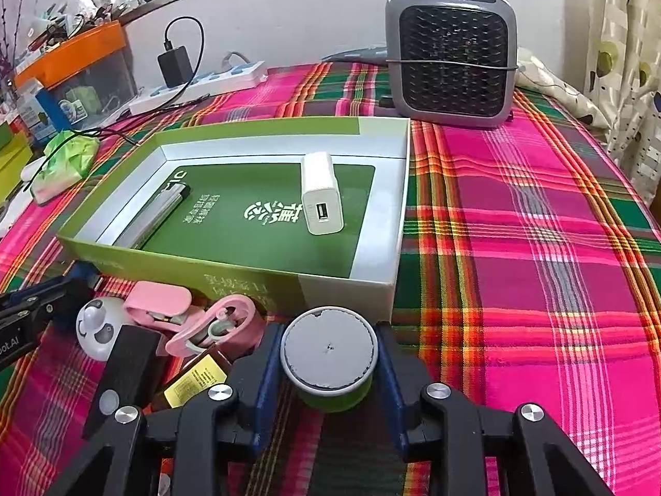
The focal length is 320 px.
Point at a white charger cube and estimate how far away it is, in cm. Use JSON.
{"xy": [320, 188], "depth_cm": 16.5}
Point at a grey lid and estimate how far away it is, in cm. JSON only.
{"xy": [328, 351], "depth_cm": 10.5}
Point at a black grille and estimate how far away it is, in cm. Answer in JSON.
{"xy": [431, 33], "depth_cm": 20.7}
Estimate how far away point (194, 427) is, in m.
0.063
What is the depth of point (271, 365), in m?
0.093
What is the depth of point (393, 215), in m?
0.191
